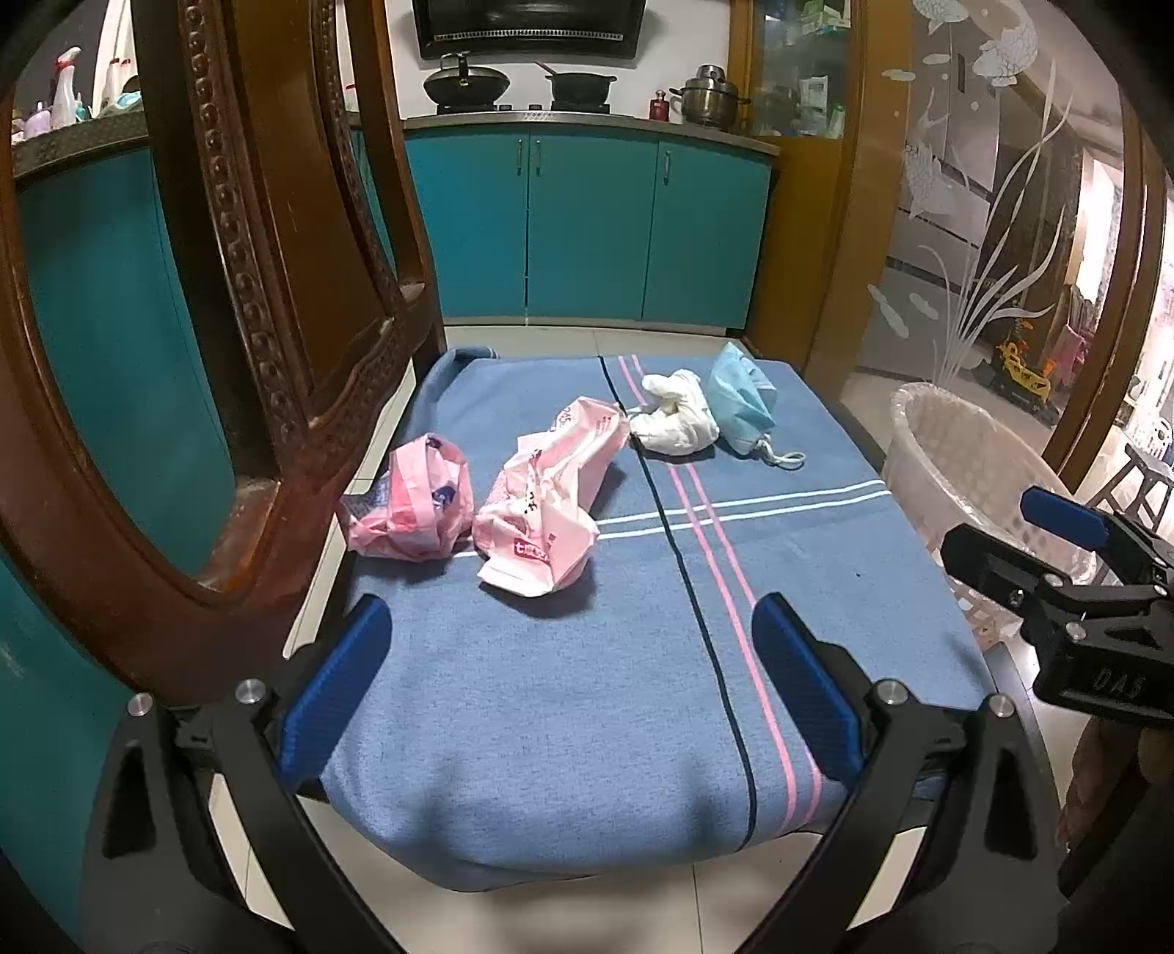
In top-left-origin pixel coordinates, is the y of the wooden chair at <243, 309> minus the y of the pink wipes packet at <551, 500> negative or positive?

negative

If a radar at the camera scanned the scene, which of the pink wipes packet at <551, 500> or the wooden chair at <243, 309> would give the shorter echo delay?

the wooden chair

Placing cropped thumbnails of the pink wipes packet at <551, 500> and the wooden chair at <243, 309> side by side in their original left-to-right order, which would be at the right end, the pink wipes packet at <551, 500> or the wooden chair at <243, 309>?

the pink wipes packet

If y increases upward from the bottom of the image, is the y of the wooden chair at <243, 309> minus the y of the pink wipes packet at <551, 500> positive or negative?

positive

Subtracting the camera distance of the wooden chair at <243, 309> from that of the pink wipes packet at <551, 500>, is the result positive or negative?

positive

Is pulling the wooden chair at <243, 309> to the left in the photo a way to move it away from the pink wipes packet at <551, 500>?

yes

